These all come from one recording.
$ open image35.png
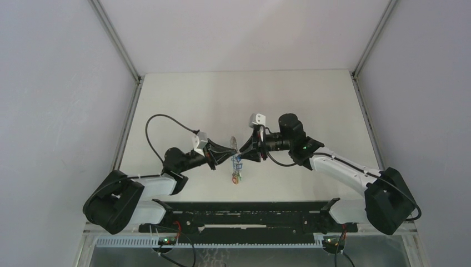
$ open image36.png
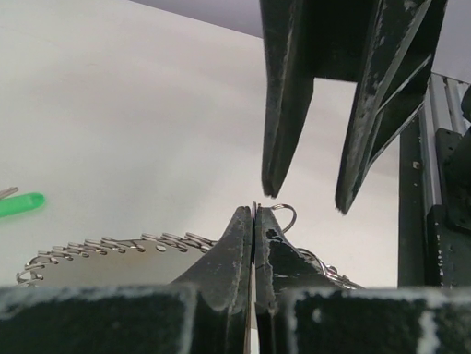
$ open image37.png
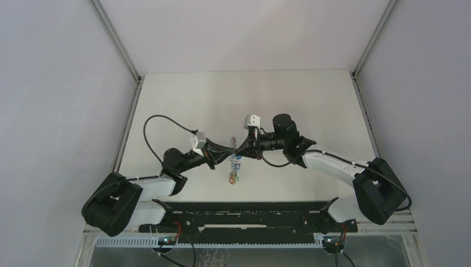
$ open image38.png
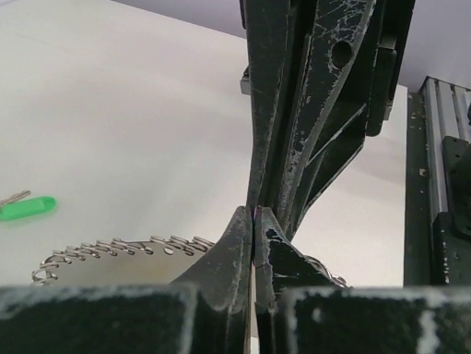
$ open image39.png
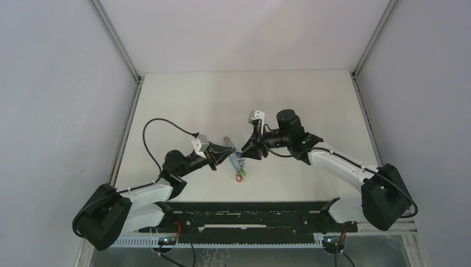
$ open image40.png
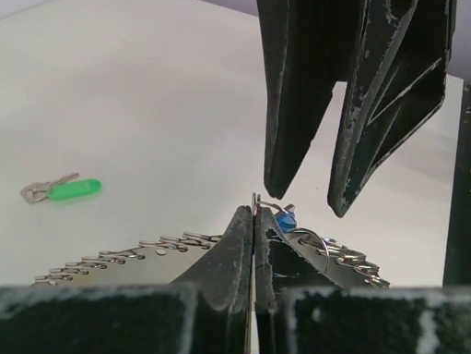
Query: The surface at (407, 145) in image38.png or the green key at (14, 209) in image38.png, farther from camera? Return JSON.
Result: {"answer": "surface at (407, 145) in image38.png"}
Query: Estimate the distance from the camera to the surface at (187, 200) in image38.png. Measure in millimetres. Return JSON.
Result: {"answer_mm": 409}
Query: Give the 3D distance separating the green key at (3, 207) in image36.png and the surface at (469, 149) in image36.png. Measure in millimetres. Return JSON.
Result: {"answer_mm": 477}
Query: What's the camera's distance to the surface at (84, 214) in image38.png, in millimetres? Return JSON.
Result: {"answer_mm": 378}
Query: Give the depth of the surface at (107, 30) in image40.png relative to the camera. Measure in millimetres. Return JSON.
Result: {"answer_mm": 644}
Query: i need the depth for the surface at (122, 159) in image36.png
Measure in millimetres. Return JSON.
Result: {"answer_mm": 429}
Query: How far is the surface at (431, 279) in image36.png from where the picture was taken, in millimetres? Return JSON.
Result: {"answer_mm": 370}
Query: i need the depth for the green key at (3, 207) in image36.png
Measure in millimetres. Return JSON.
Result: {"answer_mm": 355}
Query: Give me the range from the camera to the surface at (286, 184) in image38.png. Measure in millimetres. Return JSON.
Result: {"answer_mm": 150}
